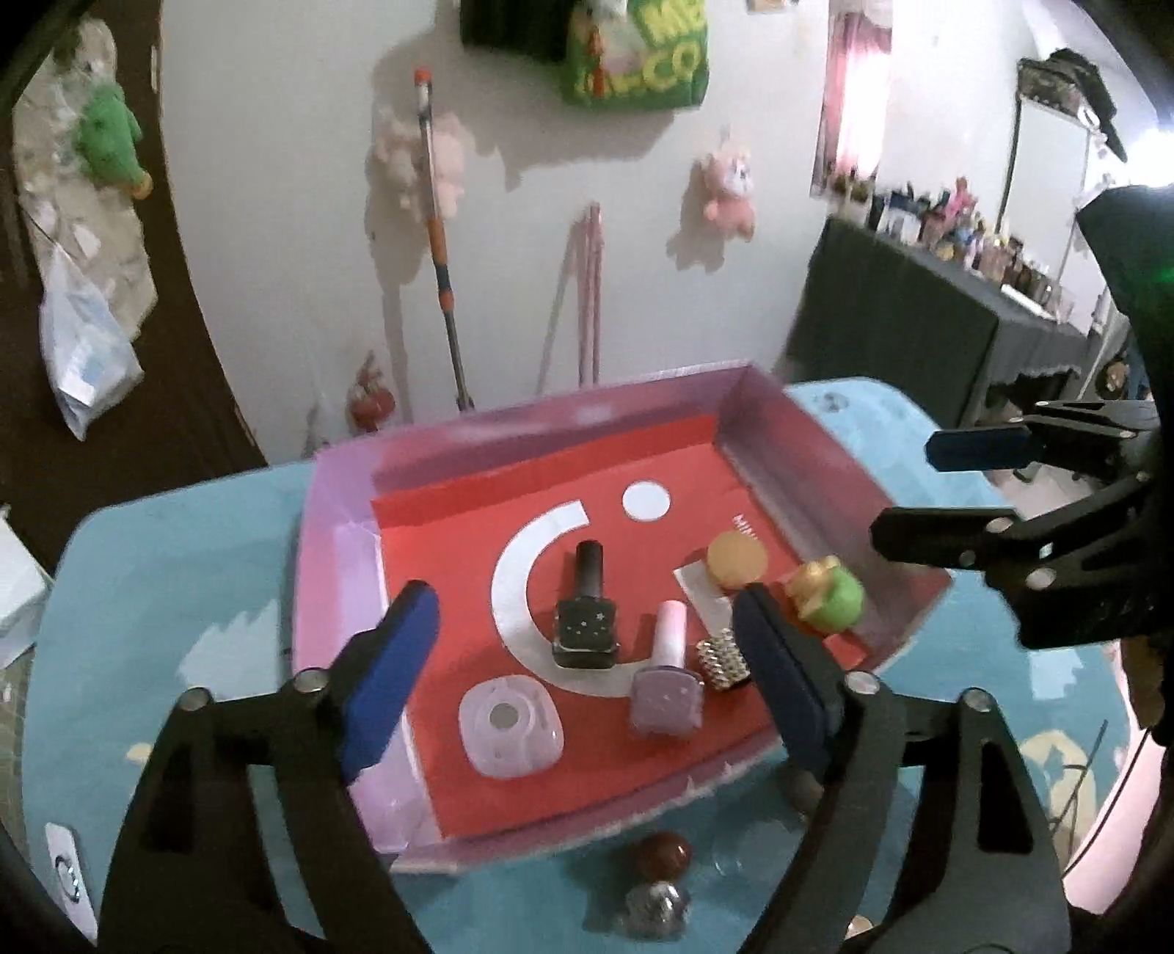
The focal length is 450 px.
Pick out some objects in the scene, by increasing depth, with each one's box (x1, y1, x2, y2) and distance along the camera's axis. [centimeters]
- pink nail polish bottle: [630, 601, 704, 737], 19.3 cm
- green and yellow toy: [784, 556, 864, 635], 22.0 cm
- round tan disc: [706, 530, 768, 590], 25.6 cm
- pink plastic container: [293, 365, 949, 871], 28.2 cm
- pink plush toy: [375, 112, 467, 222], 72.9 cm
- pink plush toy: [704, 144, 756, 241], 97.9 cm

